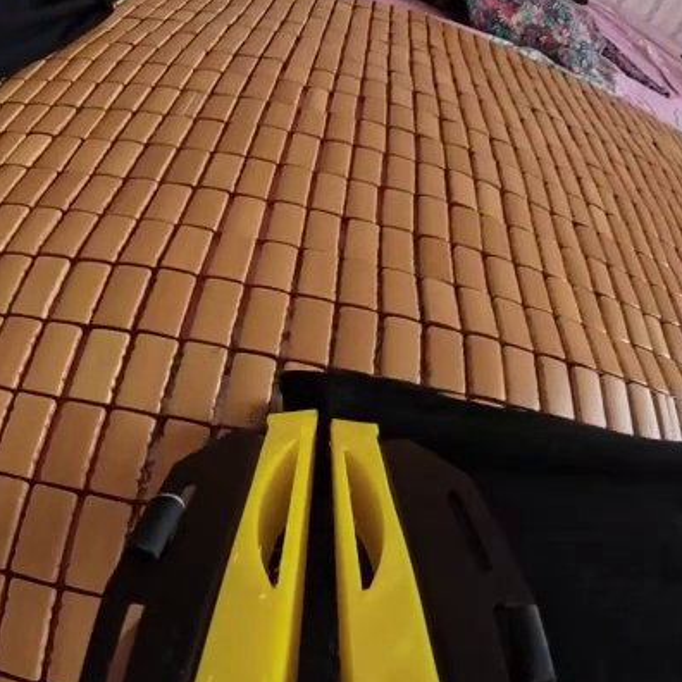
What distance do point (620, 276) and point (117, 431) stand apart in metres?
0.370

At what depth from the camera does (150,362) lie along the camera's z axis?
0.214 meters

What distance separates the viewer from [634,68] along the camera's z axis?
78.4cm

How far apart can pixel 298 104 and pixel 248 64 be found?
0.075 metres

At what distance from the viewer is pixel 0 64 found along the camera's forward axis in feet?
1.026

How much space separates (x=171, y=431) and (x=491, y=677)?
0.171m

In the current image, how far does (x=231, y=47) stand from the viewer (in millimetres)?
411

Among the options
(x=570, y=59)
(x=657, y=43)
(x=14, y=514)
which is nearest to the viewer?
(x=14, y=514)

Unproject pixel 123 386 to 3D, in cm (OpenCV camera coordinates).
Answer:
(-9.8, 1.9, 20.5)

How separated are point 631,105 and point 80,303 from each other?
77.6 cm

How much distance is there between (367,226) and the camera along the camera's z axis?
30.5cm

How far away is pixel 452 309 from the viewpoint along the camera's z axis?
0.275m

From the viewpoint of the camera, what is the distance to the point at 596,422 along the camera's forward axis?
255 mm

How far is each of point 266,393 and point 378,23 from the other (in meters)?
0.520

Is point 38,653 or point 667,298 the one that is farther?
point 667,298

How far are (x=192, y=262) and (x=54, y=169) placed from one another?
0.447 ft

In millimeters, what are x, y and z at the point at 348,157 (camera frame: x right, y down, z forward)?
(6, -133, 341)

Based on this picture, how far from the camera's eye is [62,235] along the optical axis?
24.9cm

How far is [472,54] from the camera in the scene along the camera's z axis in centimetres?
55.2

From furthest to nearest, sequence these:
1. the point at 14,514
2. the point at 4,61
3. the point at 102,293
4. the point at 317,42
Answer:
the point at 317,42
the point at 4,61
the point at 102,293
the point at 14,514

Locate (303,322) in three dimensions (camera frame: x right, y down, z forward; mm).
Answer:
(-19, -9, 245)

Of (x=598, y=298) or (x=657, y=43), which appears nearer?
(x=598, y=298)

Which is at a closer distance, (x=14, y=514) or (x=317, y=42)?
(x=14, y=514)
